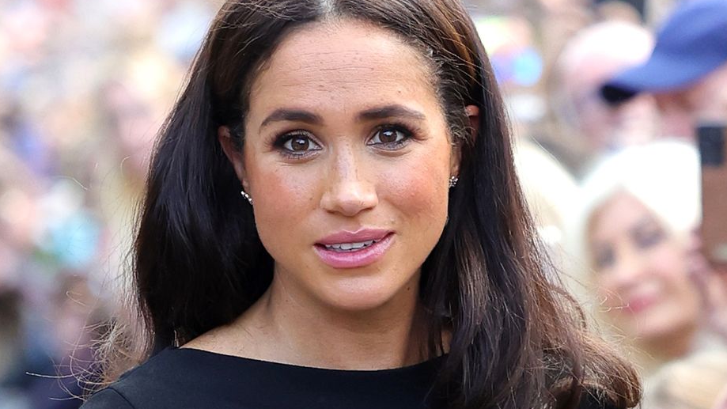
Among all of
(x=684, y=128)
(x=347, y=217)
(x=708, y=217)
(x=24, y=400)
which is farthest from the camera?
(x=24, y=400)

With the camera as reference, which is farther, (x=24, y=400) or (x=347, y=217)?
(x=24, y=400)

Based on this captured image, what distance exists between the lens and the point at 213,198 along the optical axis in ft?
16.0

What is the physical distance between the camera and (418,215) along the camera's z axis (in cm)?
438

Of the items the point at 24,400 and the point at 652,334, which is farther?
the point at 24,400

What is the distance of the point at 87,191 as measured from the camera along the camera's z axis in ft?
36.8

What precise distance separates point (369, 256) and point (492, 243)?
64 cm

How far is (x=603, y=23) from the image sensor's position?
9.85m

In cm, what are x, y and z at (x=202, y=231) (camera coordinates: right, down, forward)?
(-28, 5, 482)

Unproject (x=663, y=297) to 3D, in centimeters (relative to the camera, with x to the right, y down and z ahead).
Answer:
(78, 24, 731)

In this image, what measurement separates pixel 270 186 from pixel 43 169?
9.35m

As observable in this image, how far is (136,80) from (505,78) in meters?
1.99

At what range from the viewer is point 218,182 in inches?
192

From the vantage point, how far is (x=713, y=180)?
659 cm

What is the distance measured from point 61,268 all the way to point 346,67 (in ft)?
24.9

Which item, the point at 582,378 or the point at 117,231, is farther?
the point at 117,231

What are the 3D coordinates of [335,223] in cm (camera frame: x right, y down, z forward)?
(-4, 3, 427)

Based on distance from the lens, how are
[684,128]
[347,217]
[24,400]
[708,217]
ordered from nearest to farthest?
[347,217], [708,217], [684,128], [24,400]

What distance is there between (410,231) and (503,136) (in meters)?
0.53

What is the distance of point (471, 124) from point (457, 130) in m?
0.14

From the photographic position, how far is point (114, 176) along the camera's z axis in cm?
1073

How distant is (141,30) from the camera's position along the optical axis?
15008 mm

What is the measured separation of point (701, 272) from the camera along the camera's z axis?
7265 mm
